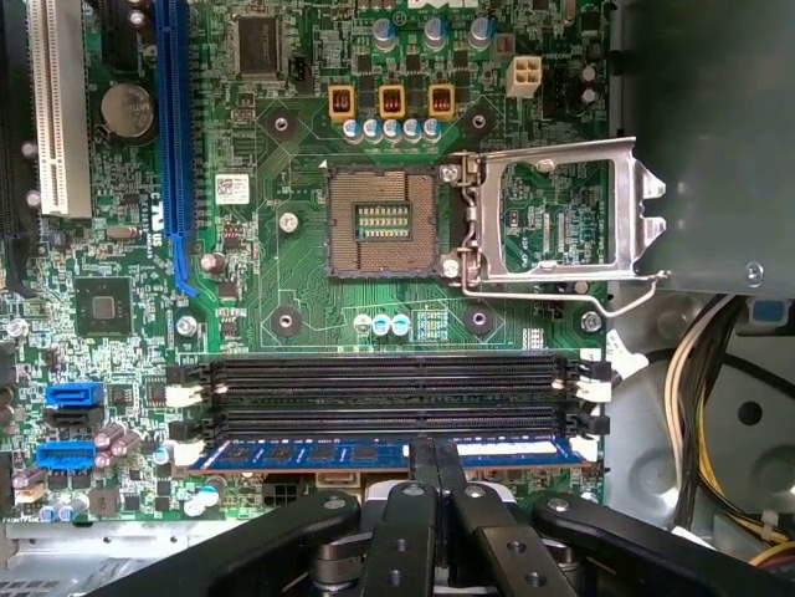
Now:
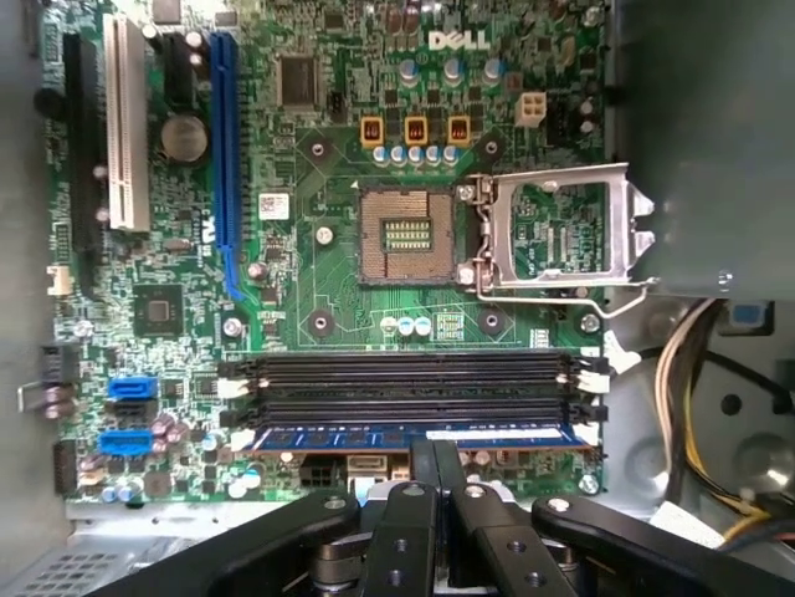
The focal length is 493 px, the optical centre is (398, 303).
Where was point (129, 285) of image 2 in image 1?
[70, 278]
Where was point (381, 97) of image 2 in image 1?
[354, 64]
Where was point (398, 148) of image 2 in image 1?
[371, 122]
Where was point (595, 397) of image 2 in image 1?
[595, 406]
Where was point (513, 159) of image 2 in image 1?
[504, 135]
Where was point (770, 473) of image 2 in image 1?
[793, 490]
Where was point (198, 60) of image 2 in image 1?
[139, 19]
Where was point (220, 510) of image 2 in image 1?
[179, 529]
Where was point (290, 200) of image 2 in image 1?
[250, 182]
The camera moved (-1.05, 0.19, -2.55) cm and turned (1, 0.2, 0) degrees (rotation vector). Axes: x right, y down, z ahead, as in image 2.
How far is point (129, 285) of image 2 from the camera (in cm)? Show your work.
In image 1: (70, 278)
Lens distortion: small
With the camera's turn undone = (70, 278) rotated by (-1, -0.2, 0) degrees = (68, 287)
Parallax in x = 68 - 129 = -61 px
Pixels from centre = 68 - 398 = -330 px
Depth = (focal length · move right - pixels from centre · move ahead) / parallax = (493 · (-1.05) - (-330) · (-2.55)) / (-61) = (-517.65 - 841.5) / (-61) = -1359.15 / (-61) = 22.3 cm
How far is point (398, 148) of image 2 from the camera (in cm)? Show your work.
In image 1: (371, 122)
Lens distortion: small
With the camera's turn undone = (371, 122) rotated by (-1, -0.2, 0) degrees = (369, 132)
Parallax in x = 369 - 398 = -29 px
Pixels from centre = 369 - 398 = -29 px
Depth = (focal length · move right - pixels from centre · move ahead) / parallax = (493 · (-1.05) - (-29) · (-2.55)) / (-29) = (-517.65 - 73.95) / (-29) = -591.6 / (-29) = 20.4 cm
